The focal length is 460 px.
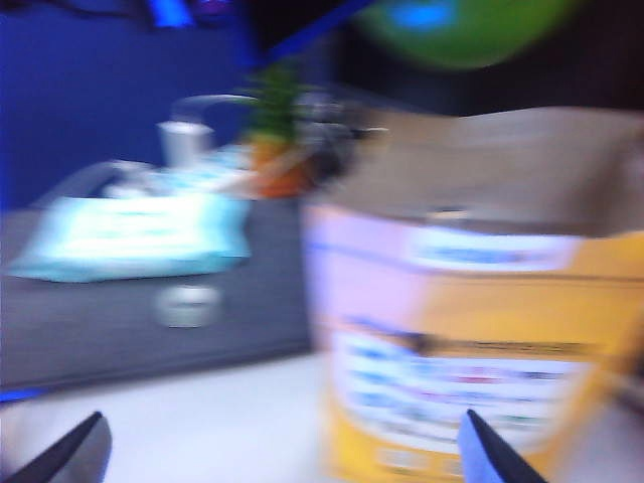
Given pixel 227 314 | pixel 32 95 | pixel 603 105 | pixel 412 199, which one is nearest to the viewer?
pixel 412 199

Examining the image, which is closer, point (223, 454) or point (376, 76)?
point (223, 454)

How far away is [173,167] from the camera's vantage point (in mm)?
733

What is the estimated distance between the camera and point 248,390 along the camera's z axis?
1.429 feet

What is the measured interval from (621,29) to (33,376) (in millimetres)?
566

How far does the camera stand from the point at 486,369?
0.224 meters

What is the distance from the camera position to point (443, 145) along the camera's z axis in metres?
0.249

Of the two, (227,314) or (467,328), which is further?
(227,314)

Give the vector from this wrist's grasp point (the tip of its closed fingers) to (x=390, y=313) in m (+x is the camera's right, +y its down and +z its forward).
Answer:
(0.038, -0.003, 0.117)

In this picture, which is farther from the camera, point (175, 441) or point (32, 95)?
point (32, 95)

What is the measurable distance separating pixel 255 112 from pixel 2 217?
0.352 m

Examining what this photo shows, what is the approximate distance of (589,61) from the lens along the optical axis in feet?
1.174

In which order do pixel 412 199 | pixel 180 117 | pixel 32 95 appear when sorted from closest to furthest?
1. pixel 412 199
2. pixel 32 95
3. pixel 180 117

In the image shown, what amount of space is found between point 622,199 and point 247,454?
0.334 m

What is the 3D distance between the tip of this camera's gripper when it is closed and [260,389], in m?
0.361

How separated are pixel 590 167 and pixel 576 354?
0.097 metres

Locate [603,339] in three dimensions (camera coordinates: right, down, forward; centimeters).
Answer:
(12.2, 4.4, 20.4)

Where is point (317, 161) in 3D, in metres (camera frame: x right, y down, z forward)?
(-0.015, -0.116, 0.673)

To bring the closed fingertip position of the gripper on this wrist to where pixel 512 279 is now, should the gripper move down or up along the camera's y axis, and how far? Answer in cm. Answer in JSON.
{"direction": "up", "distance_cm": 2.1}

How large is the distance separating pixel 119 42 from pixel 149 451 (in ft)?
2.182

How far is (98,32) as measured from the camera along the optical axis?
23.85 inches

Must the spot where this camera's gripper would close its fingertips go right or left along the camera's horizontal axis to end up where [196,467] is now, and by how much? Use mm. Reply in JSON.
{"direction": "left", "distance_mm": 99}

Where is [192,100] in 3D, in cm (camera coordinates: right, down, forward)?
(-20.8, -21.6, 70.8)

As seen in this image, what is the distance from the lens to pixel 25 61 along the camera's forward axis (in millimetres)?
598

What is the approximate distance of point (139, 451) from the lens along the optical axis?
0.083 m

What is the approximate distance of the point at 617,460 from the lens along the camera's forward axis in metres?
0.376

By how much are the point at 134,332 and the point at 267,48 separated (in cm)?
40.2
